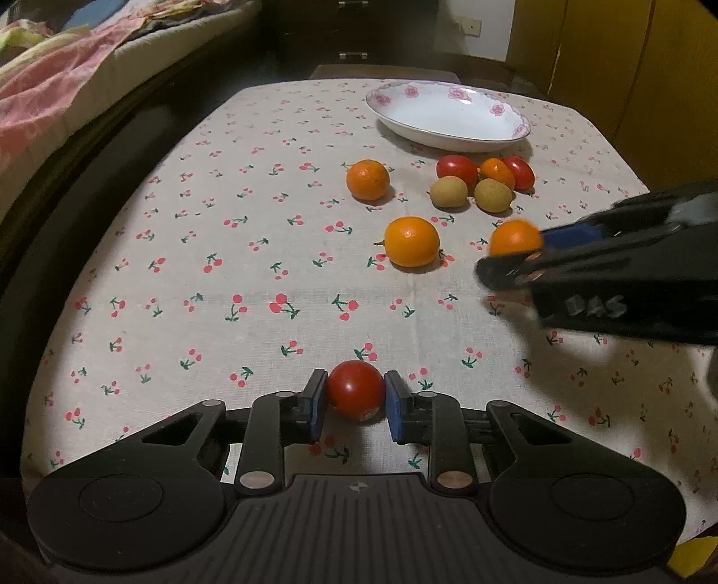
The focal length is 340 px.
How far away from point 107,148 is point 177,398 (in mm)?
288

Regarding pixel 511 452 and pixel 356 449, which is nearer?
pixel 511 452

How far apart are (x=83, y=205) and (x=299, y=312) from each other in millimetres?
247

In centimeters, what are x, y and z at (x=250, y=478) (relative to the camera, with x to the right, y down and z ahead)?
(-2.3, 3.7, 6.1)

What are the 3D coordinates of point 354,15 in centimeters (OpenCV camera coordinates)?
(-1.3, -94.6, 80.4)

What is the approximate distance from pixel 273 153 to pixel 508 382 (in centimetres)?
29.3

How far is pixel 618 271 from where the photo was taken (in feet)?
0.273

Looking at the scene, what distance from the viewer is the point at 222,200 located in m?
0.264

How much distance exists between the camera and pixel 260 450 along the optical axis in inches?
2.86

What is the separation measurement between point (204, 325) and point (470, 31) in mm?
1686

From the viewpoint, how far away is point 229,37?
1.784ft

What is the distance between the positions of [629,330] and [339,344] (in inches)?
5.74

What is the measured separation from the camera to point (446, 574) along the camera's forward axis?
0.037 m

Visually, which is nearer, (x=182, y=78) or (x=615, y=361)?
(x=615, y=361)

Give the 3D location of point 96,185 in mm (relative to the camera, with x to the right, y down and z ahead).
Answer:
(-263, -118, 245)

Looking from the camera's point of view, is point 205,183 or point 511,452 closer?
point 511,452

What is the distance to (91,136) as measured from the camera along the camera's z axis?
0.765 feet

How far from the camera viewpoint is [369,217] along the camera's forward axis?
0.829 feet

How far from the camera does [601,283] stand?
0.288 ft

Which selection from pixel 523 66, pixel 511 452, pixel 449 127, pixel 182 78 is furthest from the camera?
pixel 523 66

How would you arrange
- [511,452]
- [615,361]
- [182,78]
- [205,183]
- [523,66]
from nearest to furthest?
[511,452] < [615,361] < [205,183] < [182,78] < [523,66]

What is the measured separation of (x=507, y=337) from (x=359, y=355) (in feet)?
0.299

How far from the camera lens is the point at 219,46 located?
0.507m
